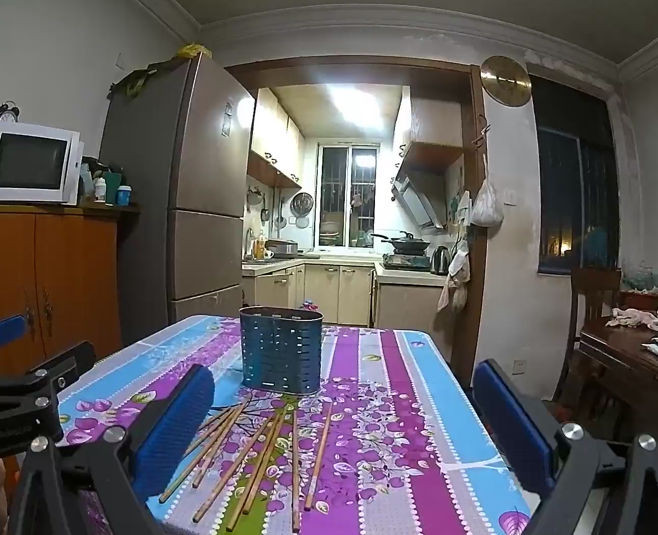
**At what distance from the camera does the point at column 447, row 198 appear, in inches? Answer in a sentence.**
The point at column 447, row 198 lies at roughly 93.9in from the camera.

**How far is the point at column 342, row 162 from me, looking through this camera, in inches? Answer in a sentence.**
The depth of the point at column 342, row 162 is 154.2in.

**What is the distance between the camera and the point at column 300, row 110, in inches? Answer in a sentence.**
Along the camera's viewing axis, the point at column 300, row 110 is 116.1in out.

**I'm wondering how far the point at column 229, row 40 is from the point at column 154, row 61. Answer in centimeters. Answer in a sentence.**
As the crow flies, the point at column 154, row 61 to the point at column 229, row 40 is 55.8cm.

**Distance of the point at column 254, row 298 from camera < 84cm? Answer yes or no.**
no

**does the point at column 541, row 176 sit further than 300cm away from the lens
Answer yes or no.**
no

